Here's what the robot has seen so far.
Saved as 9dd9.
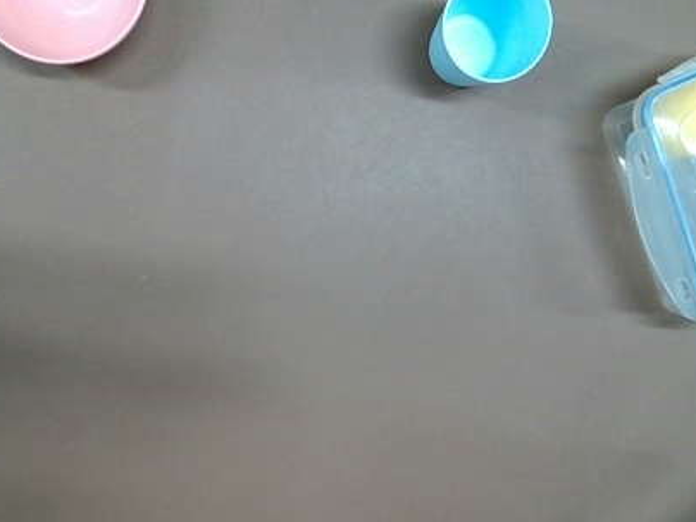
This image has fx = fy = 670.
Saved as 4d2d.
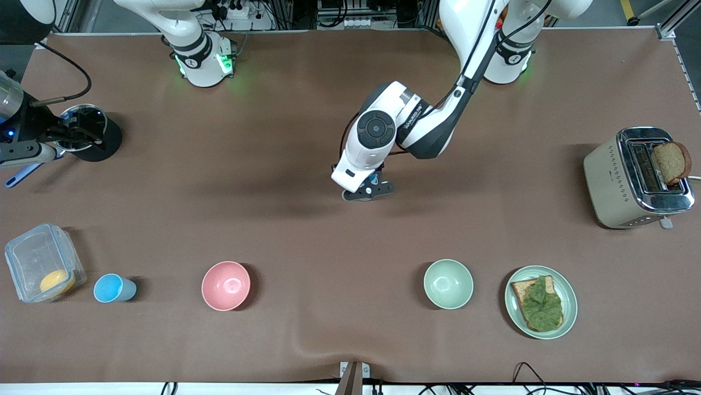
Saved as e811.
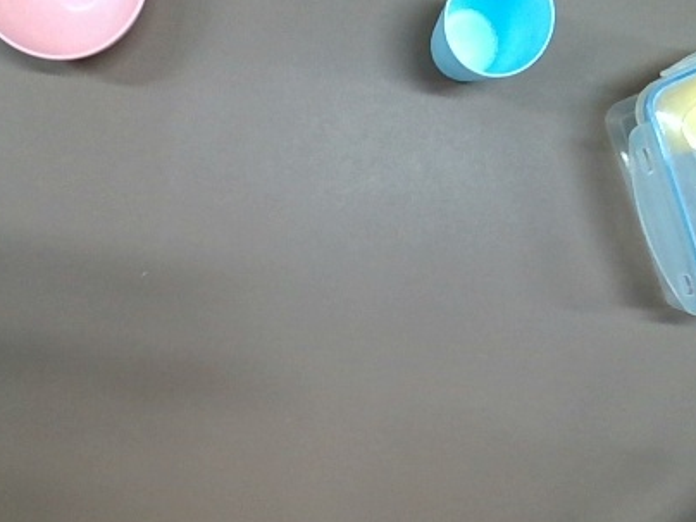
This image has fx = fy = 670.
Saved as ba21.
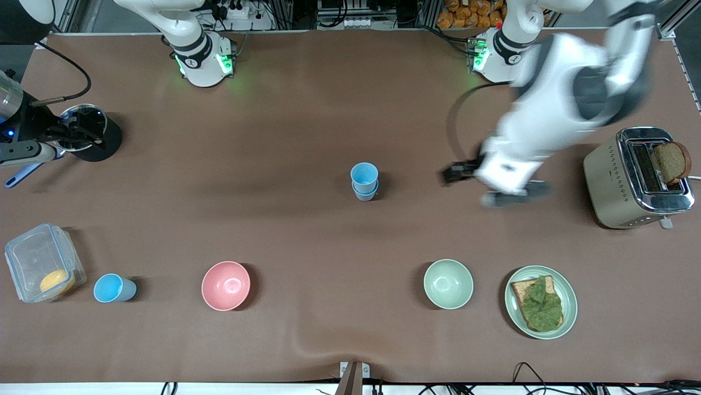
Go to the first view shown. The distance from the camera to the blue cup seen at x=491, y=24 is 54.9 centimeters.
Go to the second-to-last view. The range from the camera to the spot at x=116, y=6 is 50.9 centimeters.
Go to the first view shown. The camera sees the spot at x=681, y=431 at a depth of 61.6 centimeters.
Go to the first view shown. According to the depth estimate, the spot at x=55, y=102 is 52.4 centimeters from the camera.
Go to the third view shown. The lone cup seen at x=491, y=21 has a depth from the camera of 55.0 centimeters.
